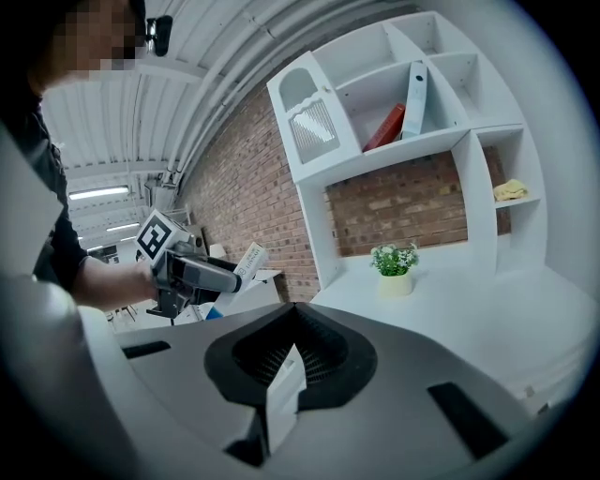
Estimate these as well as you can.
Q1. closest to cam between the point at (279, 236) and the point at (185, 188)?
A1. the point at (279, 236)

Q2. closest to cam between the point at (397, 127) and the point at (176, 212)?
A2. the point at (397, 127)

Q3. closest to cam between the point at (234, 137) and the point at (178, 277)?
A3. the point at (178, 277)

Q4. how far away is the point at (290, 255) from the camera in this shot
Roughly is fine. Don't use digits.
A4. one hundred thirteen centimetres

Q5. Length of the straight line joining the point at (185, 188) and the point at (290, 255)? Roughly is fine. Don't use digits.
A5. three hundred one centimetres

